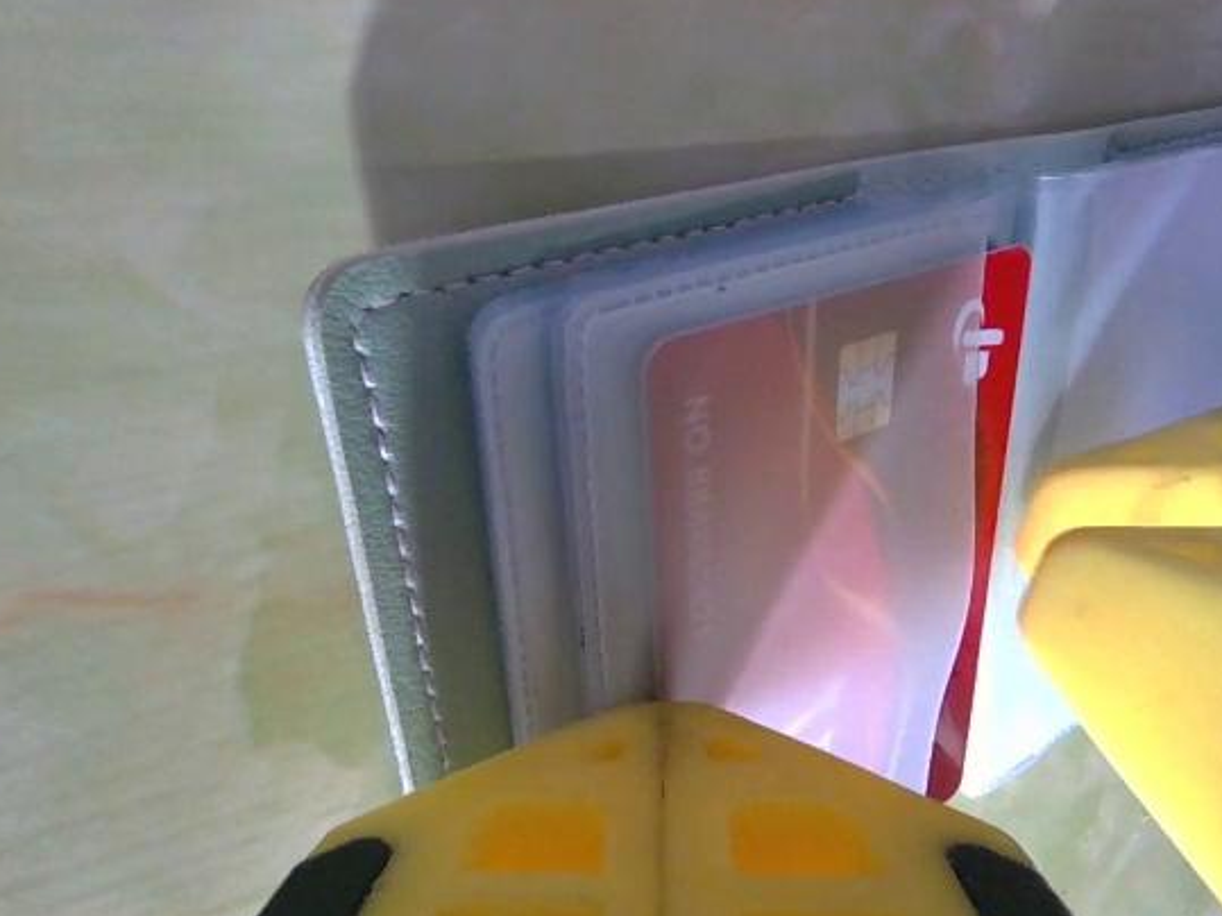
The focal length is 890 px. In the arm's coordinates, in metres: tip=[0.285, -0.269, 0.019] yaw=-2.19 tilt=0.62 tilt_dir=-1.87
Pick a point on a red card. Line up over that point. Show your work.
Red card: at (835, 509)
Where the gripper would land: (663, 695)
Error right in the picture ≈ 0.020 m
Error up in the picture ≈ 0.018 m
Picture right, in the arm's axes = (cos(yaw), sin(yaw)) = (cos(-2.19), sin(-2.19)) = (-0.580, -0.814)
Picture up, in the arm's axes = (-sin(yaw), cos(yaw)) = (0.814, -0.580)
Move = error right × picture right + error up × picture up = 0.020 × (-0.580, -0.814) + 0.018 × (0.814, -0.580) = (0.003, -0.027) m
Target = tip + move = (0.285, -0.269) + (0.003, -0.027) = (0.288, -0.296) m
Length of the move = √(0.003² + (-0.027)²) = 0.027 m
Lined up before moving (within 0.02 m)? 0.027 ≥ 0.02, so no
